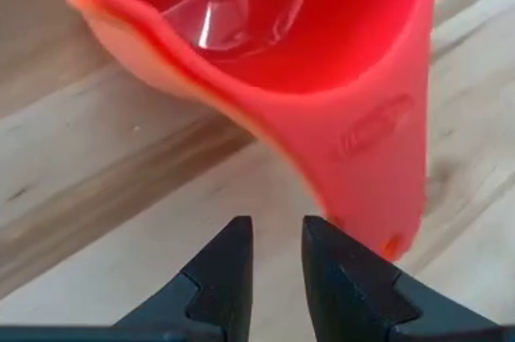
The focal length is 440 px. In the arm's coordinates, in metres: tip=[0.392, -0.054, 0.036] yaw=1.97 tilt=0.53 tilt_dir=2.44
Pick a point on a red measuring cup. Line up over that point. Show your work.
Red measuring cup: pixel (253, 7)
Where the gripper would land: (208, 203)
Error right in the picture ≈ 0.012 m
Error up in the picture ≈ 0.063 m
Picture right, in the arm's axes = (cos(yaw), sin(yaw)) = (cos(1.97), sin(1.97)) = (-0.389, 0.921)
Picture up, in the arm's axes = (-sin(yaw), cos(yaw)) = (-0.921, -0.389)
Move = error right · picture right + error up · picture up = 0.012 · (-0.389, 0.921) + 0.063 · (-0.921, -0.389) = (-0.063, -0.013) m
New position = tip + move = (0.392, -0.054) + (-0.063, -0.013) = (0.329, -0.067) m
Length of the move = √((-0.063)² + (-0.013)²) = 0.064 m
Lined up to begin with (within 0.02 m)? 0.064 ≥ 0.02, so no
